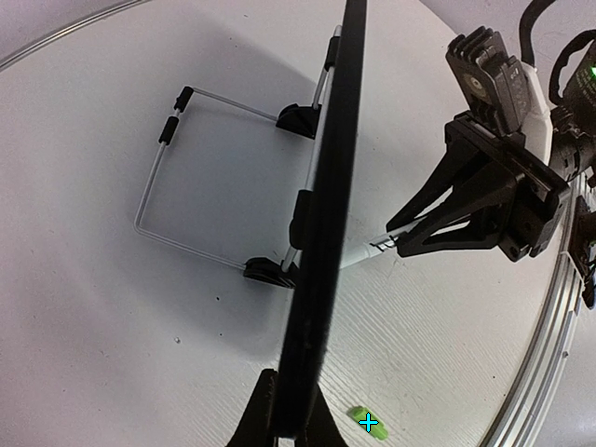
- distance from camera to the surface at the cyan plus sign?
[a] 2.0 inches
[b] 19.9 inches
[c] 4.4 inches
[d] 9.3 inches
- [d] 9.3 inches
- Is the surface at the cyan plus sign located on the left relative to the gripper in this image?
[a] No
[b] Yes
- [a] No
